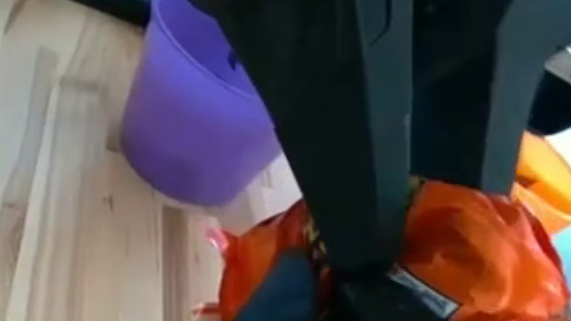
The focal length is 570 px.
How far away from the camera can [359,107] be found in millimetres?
98

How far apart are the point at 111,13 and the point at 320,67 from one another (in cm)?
48.1

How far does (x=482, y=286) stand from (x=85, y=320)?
27.6 centimetres

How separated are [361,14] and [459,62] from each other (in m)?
0.034

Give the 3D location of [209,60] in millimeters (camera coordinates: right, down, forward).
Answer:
(-61, -81, 461)

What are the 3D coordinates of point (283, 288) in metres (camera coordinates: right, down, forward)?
(0.000, 0.020, 0.086)

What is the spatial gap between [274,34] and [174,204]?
1.016 ft

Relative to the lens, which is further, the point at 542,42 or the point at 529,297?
the point at 542,42

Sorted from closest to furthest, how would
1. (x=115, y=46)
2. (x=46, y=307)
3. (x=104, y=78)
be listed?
(x=46, y=307) → (x=104, y=78) → (x=115, y=46)

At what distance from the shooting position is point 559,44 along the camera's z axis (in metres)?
0.128

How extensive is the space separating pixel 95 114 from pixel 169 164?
0.274 ft

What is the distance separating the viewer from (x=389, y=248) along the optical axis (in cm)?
9.4

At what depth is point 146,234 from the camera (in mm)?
383

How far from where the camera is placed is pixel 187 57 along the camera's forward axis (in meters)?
0.346

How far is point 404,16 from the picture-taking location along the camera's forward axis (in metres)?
0.104

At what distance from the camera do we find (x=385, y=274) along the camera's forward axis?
3.74 inches

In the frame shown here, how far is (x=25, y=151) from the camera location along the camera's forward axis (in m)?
0.377

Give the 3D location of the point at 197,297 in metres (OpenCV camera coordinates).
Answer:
(-0.057, 0.089, 0.368)

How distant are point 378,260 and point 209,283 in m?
0.303

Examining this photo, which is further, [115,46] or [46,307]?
[115,46]

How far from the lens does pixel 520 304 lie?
9.6cm

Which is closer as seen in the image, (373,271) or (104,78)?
(373,271)

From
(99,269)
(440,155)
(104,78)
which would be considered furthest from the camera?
(104,78)
